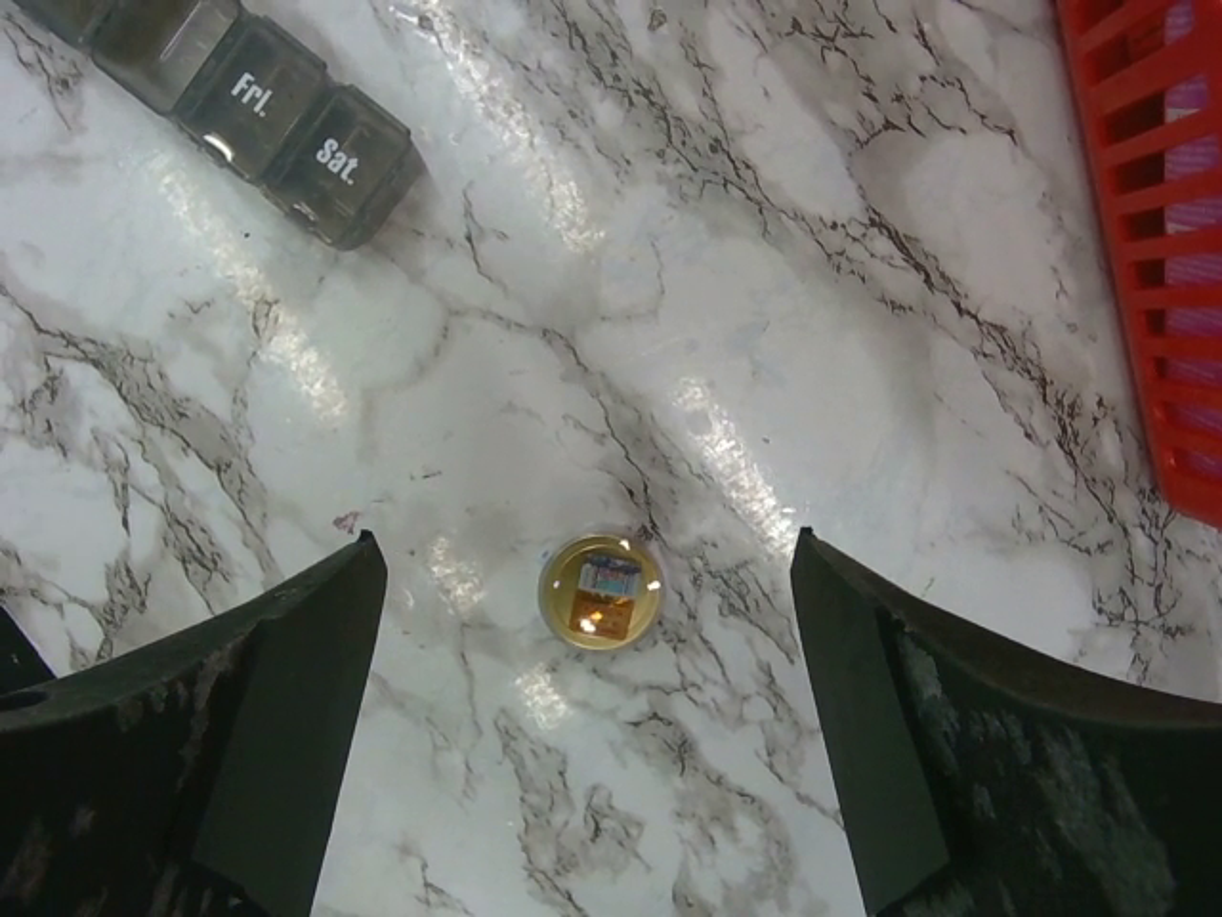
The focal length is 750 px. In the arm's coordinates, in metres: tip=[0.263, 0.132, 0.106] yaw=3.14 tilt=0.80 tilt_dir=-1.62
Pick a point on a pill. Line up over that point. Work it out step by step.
Pill: pixel (598, 589)
Spot straight below the gripper: (582, 501)
Offset right in the image: about 0.005 m
Offset up in the image: about -0.026 m
Image right, in the arm's axes = (cos(yaw), sin(yaw)) = (cos(3.14), sin(3.14)) = (-1.000, 0.002)
Image up, in the arm's axes = (-sin(yaw), cos(yaw)) = (-0.002, -1.000)
Move = offset right * image right + offset up * image up = 0.005 * (-1.000, 0.002) + (-0.026) * (-0.002, -1.000) = (-0.005, 0.026) m
Goal = tip + move = (0.263, 0.132) + (-0.005, 0.026) = (0.258, 0.158) m
Length of the move = sqrt((-0.005)^2 + 0.026^2) = 0.026 m
Already lined up (within 0.02 m)? 0.026 >= 0.02, so no
